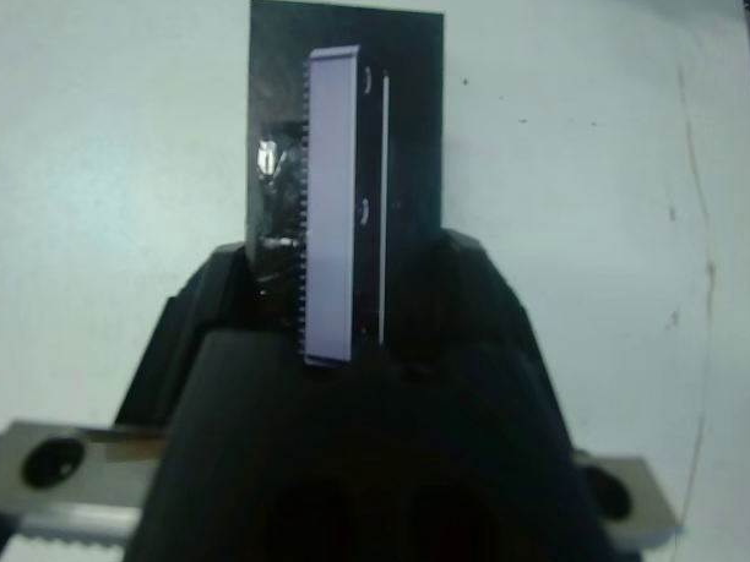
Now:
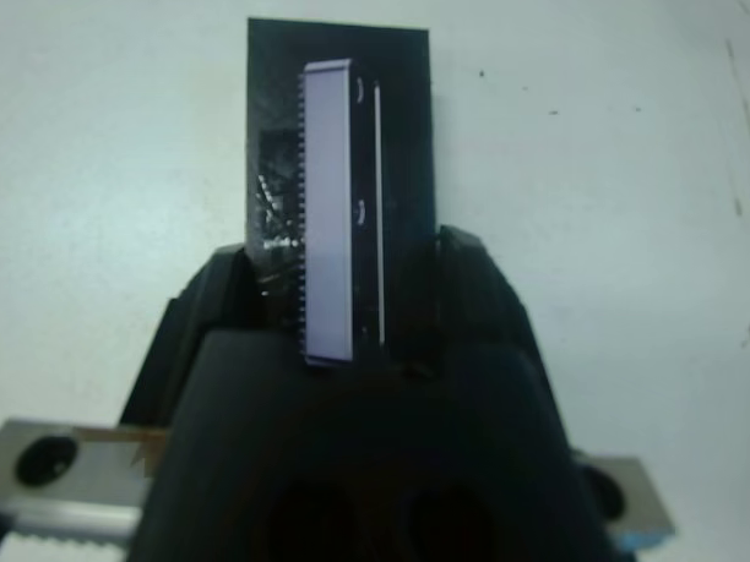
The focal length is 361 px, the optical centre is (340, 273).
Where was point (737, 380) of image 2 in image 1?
[658, 356]
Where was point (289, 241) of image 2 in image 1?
moved
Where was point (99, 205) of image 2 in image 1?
[132, 157]
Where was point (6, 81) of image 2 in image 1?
[55, 40]
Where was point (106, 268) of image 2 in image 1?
[134, 212]
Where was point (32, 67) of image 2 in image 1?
[79, 31]
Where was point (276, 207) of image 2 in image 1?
moved
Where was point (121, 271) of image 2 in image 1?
[148, 215]
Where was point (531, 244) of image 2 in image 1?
[495, 227]
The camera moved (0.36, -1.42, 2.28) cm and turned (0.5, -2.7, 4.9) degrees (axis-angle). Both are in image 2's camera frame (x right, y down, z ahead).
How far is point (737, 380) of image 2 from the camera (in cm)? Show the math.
Match in image 1: (658, 356)
Lens distortion: too large to triangulate
Estimated depth ≈ 13.1 cm
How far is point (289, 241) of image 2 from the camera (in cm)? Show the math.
Match in image 1: it moved, so can't triangulate
Estimated depth ≈ 9.8 cm
